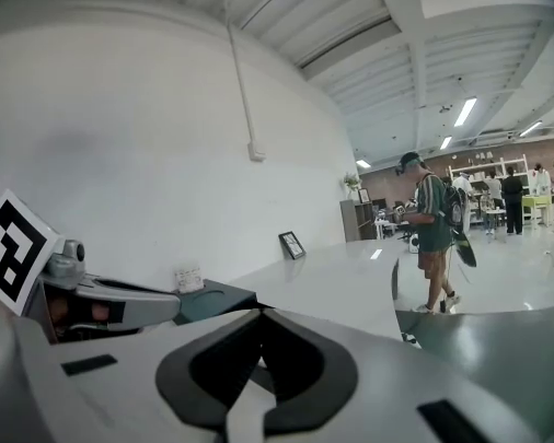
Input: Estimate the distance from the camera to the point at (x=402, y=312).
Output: 55.2 in
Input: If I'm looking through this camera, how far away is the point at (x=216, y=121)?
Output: 26.1 in
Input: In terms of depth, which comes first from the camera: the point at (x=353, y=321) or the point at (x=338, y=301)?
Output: the point at (x=353, y=321)
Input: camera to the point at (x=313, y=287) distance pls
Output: 19.6 in
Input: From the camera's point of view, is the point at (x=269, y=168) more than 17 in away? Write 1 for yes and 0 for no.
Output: 1
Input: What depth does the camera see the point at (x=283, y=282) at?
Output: 22.1 in
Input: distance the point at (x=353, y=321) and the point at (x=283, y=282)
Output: 11.6 in
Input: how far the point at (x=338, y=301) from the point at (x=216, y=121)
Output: 33.0 in
